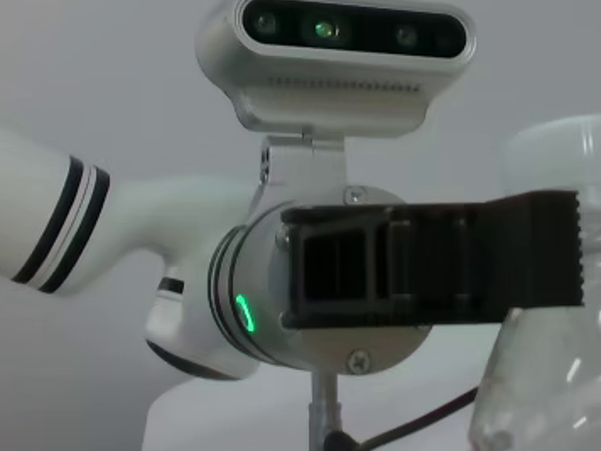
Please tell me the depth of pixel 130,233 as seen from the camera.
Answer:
The depth is 0.410 metres.
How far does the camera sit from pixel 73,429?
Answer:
0.858 metres.
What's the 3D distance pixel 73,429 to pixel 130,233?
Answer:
Estimated: 0.490 metres.
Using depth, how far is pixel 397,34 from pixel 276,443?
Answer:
Close to 0.407 metres.
